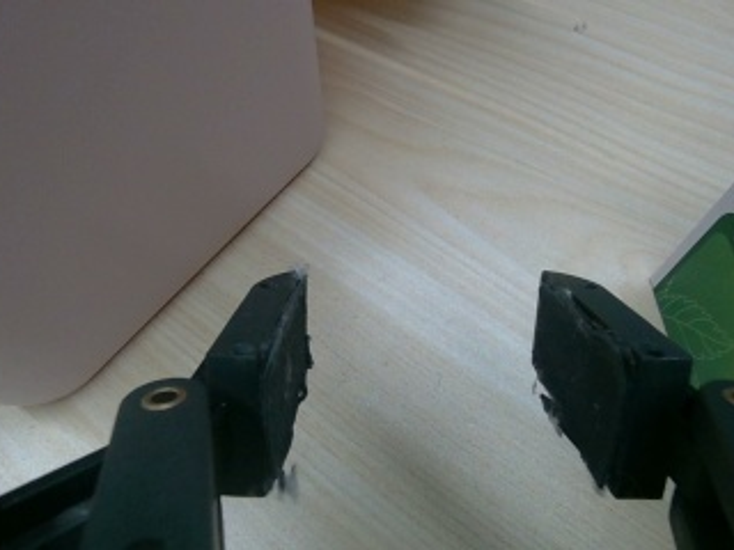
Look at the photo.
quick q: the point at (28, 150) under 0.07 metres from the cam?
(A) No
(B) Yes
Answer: (A) No
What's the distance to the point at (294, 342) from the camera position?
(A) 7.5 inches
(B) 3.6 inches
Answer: (B) 3.6 inches
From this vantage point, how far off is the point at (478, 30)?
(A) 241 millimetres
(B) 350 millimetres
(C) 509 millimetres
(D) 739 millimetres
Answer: (A) 241 millimetres
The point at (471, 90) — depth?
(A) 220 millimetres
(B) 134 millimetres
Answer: (A) 220 millimetres
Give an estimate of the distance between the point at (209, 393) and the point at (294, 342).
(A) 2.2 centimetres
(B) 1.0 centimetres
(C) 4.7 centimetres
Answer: (A) 2.2 centimetres
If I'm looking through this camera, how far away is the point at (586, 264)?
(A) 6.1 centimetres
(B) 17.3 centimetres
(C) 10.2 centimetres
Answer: (B) 17.3 centimetres
